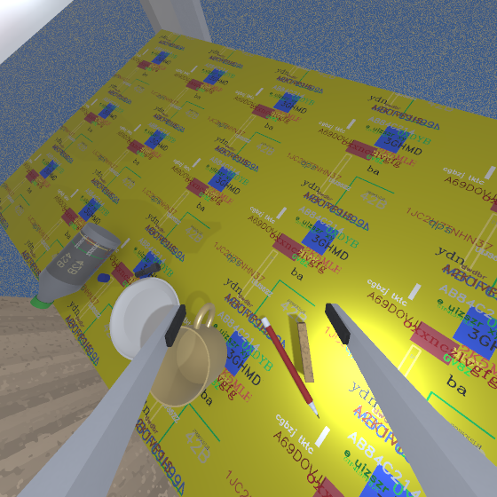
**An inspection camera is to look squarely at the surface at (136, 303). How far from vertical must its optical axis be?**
about 0 degrees

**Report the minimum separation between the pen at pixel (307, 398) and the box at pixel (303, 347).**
about 0.5 centimetres

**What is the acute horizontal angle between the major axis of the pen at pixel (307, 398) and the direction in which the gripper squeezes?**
about 61 degrees

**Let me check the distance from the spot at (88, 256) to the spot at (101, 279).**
about 5.4 centimetres

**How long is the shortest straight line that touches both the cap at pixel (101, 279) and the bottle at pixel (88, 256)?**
about 1.1 centimetres

